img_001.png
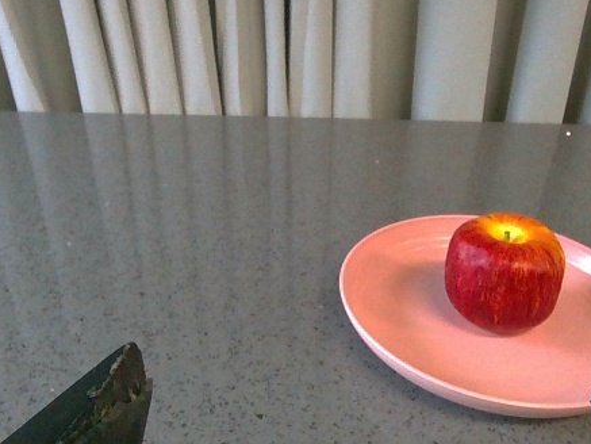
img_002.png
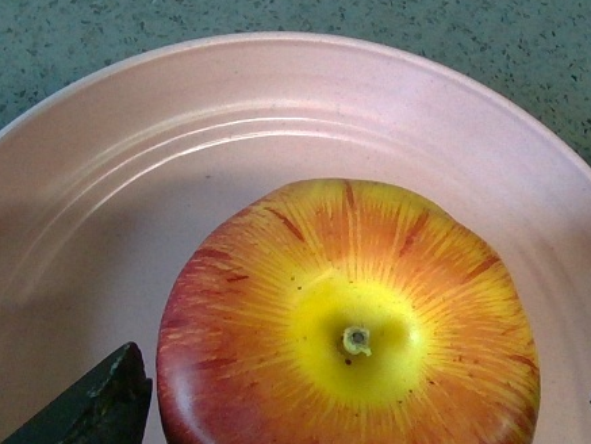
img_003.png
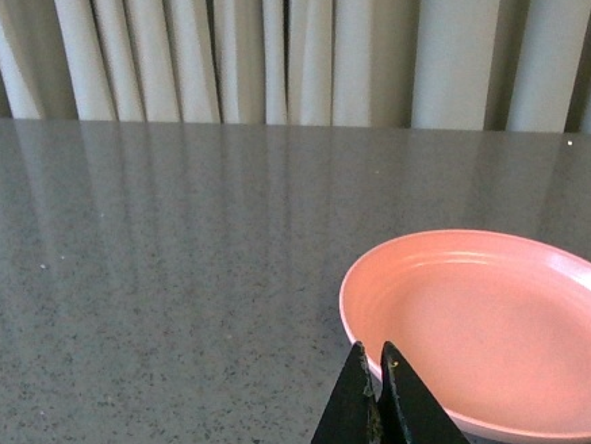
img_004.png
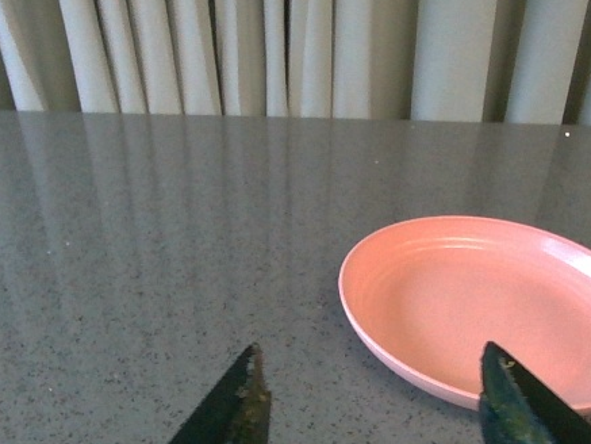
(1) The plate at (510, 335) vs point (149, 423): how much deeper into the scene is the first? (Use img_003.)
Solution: about 5.5cm
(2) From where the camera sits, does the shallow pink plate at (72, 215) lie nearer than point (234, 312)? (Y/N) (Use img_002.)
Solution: N
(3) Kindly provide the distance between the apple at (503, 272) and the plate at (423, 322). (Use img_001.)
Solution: about 6.9cm
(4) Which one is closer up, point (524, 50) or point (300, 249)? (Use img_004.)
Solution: point (300, 249)
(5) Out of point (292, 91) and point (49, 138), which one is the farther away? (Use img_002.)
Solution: point (292, 91)
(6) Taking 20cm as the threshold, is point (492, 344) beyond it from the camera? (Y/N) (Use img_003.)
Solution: Y
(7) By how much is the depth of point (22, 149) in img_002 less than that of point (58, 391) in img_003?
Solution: 16.9cm
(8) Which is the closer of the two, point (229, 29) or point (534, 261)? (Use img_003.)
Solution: point (534, 261)
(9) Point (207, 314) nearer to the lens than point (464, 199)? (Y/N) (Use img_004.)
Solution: Y
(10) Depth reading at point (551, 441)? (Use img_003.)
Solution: about 24.9cm
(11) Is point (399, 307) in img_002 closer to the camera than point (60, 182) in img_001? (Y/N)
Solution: Y
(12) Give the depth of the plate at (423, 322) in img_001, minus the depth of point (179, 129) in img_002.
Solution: 18.6cm
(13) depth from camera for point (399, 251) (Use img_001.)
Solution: about 40.2cm
